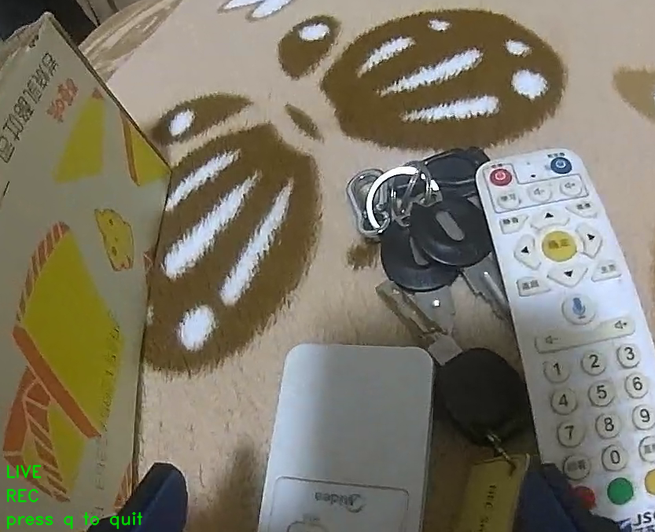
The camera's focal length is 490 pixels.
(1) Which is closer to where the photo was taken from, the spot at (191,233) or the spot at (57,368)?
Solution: spot at (57,368)
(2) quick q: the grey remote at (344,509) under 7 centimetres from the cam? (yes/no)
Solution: no
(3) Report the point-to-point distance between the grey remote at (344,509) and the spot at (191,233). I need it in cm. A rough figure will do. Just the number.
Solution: 14
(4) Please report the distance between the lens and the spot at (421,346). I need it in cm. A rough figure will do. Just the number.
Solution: 16
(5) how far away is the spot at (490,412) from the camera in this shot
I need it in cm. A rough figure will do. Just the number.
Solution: 14
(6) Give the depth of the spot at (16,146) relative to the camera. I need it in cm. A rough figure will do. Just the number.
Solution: 14
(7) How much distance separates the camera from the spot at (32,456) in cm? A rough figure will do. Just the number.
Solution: 12
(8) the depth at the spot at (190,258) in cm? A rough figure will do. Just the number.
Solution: 21
